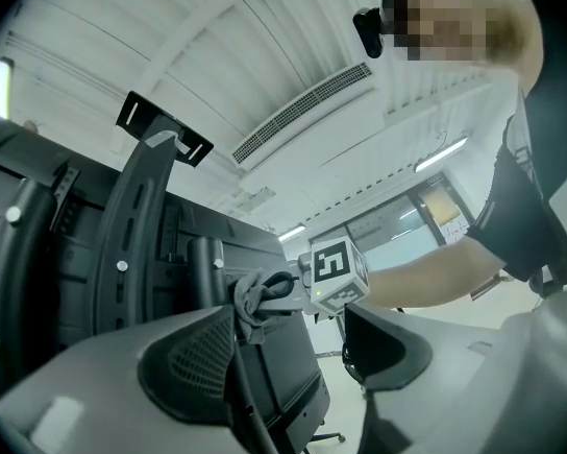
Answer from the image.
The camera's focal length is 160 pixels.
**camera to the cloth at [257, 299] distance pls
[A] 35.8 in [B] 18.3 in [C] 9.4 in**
[C]

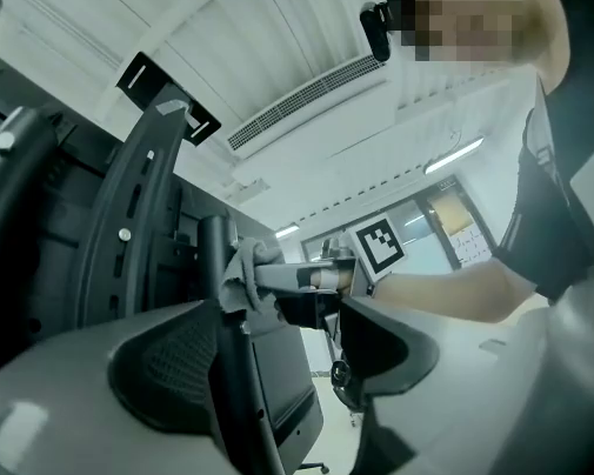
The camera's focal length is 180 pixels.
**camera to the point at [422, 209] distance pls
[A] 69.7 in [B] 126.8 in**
[B]

